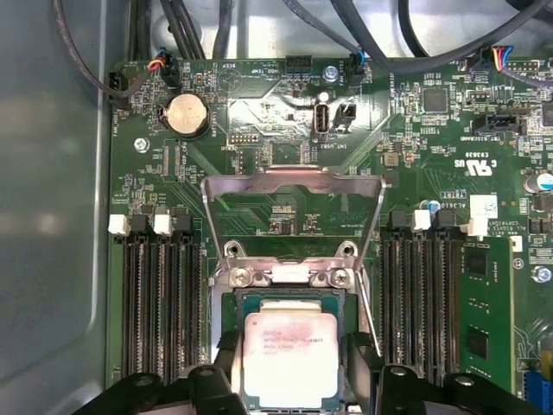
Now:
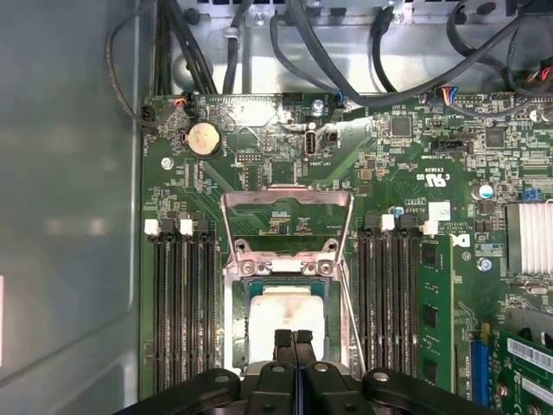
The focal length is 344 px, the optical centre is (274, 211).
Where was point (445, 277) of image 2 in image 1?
[501, 291]
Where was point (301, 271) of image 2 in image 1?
[310, 282]
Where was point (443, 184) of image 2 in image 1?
[489, 173]
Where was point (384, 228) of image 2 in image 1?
[417, 228]
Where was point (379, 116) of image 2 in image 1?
[408, 87]
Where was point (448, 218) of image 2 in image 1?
[494, 215]
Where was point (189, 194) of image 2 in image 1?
[169, 183]
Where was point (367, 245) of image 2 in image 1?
[393, 248]
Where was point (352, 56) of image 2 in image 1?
[372, 15]
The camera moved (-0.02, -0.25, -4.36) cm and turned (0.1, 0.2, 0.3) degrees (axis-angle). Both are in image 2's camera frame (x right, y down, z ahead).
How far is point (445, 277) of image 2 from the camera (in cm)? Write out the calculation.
Match in image 1: (501, 291)
Lens distortion: small
With the camera's turn undone = (501, 291) rotated by (-0.1, -0.2, -0.3) degrees = (500, 290)
Disparity in x = 500 - 445 = 55 px
Pixels from centre = 500 - 274 = 226 px
Depth = (focal length * move right - pixels from centre * move ahead) / disparity = (344 * (-0.02) - 226 * (-4.36)) / 55 = (-6.88 - (-985.36)) / 55 = 978.48 / 55 = 17.8 cm
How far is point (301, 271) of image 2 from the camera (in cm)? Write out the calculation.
Match in image 1: (310, 282)
Lens distortion: small
With the camera's turn undone = (310, 282) rotated by (-0.1, -0.2, -0.3) degrees = (309, 282)
Disparity in y = 282 - 271 = 11 px
Pixels from centre = 282 - 211 = 71 px
Depth = (focal length * move down - pixels from centre * move ahead) / disparity = (344 * (-0.25) - 71 * (-4.36)) / 11 = (-86 - (-309.56)) / 11 = 223.56 / 11 = 20.3 cm
